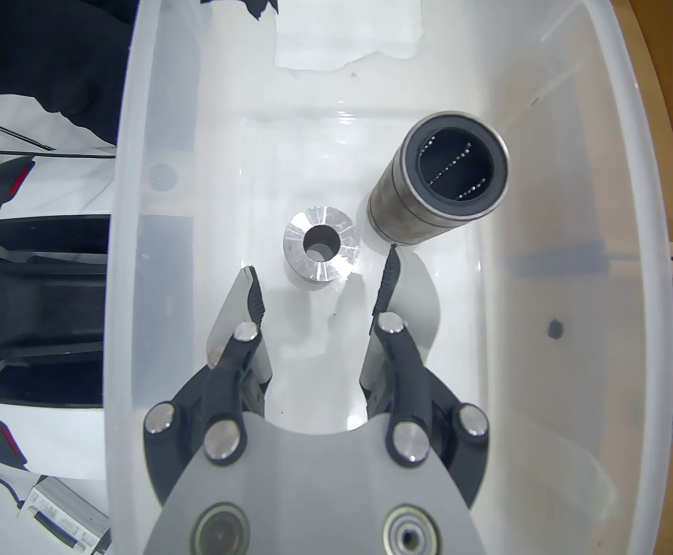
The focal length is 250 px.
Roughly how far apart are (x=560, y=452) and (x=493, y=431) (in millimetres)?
56

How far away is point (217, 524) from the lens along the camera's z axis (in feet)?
0.144

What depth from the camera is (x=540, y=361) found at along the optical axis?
0.418ft

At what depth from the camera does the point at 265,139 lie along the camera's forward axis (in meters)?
0.179

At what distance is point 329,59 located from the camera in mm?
187

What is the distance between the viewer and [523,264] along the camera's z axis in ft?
0.459

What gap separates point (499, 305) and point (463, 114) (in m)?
0.119

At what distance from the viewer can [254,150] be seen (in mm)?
178

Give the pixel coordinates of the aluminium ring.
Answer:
(323, 244)

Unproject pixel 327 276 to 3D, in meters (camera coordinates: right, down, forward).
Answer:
(0.000, 0.005, 0.123)

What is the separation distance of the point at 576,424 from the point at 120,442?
7.23 inches

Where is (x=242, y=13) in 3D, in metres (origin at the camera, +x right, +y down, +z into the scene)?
(-0.040, -0.120, 0.112)

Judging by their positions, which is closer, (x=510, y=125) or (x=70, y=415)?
(x=510, y=125)

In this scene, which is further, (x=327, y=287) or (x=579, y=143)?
(x=327, y=287)

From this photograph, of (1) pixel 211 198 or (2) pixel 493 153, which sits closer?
(2) pixel 493 153

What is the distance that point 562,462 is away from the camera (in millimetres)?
109

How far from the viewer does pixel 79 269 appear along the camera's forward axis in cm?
45.0

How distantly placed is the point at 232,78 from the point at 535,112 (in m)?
0.181

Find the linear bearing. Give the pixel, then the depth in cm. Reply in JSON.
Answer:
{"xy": [438, 175], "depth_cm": 13.6}
